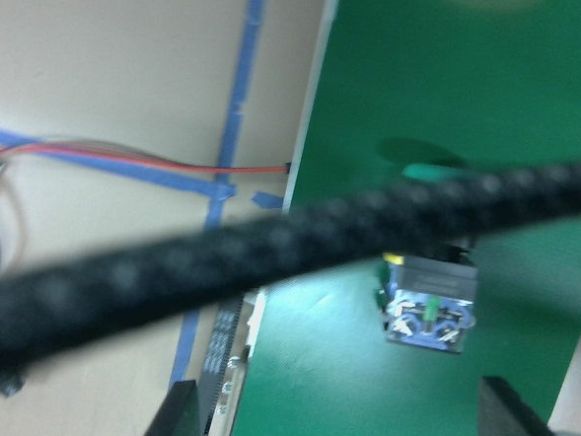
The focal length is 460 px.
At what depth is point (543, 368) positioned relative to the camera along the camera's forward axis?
0.224 metres

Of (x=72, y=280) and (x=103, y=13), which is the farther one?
(x=103, y=13)

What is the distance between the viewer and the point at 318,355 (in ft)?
0.761

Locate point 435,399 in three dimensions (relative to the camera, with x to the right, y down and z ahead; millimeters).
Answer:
(74, 92, 230)

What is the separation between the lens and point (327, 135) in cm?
21.6

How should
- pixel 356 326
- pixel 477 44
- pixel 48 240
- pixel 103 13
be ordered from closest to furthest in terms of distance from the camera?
pixel 477 44 < pixel 356 326 < pixel 103 13 < pixel 48 240

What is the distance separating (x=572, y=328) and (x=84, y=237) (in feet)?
0.978

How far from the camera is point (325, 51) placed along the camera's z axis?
0.210 meters

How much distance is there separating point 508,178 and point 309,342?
0.125 meters

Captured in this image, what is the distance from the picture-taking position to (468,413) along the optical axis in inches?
9.05

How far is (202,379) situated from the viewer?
320mm

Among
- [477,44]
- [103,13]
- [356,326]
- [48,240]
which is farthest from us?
[48,240]

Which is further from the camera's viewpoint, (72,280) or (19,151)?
(19,151)

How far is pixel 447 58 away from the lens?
0.208 metres

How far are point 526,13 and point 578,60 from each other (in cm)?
3.2

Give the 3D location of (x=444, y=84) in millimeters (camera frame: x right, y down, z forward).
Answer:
(71, -62, 209)

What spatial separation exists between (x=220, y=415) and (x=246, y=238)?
0.111 metres

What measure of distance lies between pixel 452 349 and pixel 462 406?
3.4 cm

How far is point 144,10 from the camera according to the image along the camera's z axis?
292 millimetres

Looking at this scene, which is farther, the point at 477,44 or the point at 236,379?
the point at 236,379

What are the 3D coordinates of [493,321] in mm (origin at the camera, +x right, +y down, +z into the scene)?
(100, 51, 223)

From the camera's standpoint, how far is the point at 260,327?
0.763 ft
